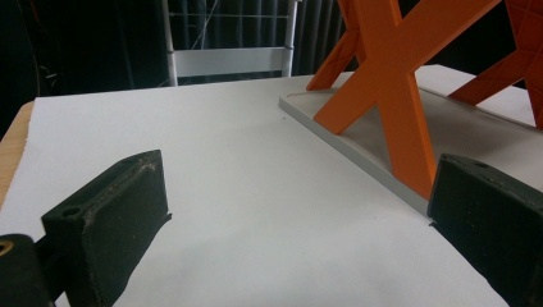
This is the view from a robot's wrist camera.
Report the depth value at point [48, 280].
Around 5.1 cm.
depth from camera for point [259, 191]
Around 20.5 cm.
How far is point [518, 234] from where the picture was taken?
Around 6.5 cm.
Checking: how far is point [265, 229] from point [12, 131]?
Around 30.6 cm.
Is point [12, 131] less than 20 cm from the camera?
Nope.
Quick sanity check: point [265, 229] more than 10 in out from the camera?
Nope.
